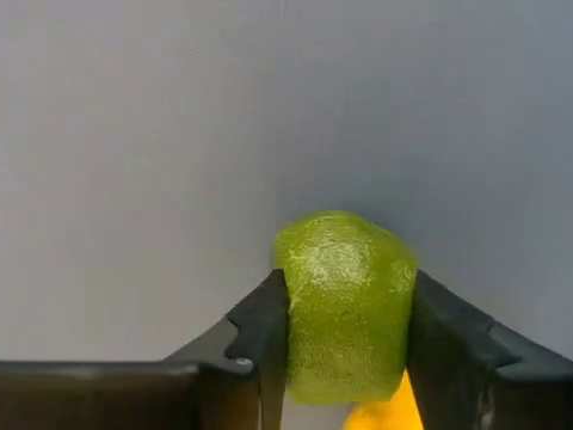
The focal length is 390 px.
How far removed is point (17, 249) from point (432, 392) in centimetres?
12.9

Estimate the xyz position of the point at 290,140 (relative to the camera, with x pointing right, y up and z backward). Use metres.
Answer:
(0.001, 0.022, -0.116)

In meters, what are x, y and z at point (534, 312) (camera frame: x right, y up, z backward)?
(0.101, -0.040, -0.153)

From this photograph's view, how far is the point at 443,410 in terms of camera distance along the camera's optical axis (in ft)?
0.24

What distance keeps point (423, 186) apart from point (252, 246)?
6.0 cm

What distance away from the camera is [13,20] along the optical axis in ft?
0.32

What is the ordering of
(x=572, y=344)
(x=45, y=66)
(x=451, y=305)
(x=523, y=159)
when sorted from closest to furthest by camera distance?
(x=451, y=305) → (x=45, y=66) → (x=523, y=159) → (x=572, y=344)

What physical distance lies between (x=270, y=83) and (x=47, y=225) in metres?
0.08

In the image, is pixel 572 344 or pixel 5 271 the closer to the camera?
pixel 5 271

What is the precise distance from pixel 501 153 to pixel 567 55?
0.107 feet

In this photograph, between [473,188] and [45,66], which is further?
[473,188]

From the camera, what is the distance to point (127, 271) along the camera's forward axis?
0.429ft

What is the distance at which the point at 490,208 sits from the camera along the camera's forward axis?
5.12 inches

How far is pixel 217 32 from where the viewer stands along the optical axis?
10.3cm

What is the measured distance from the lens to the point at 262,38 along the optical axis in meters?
0.10

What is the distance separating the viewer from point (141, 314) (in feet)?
0.46

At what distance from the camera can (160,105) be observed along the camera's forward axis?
0.11m

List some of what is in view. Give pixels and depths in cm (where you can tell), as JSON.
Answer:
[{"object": "yellow lemon", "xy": [376, 415]}, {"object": "green lime", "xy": [345, 303], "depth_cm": 9.0}]
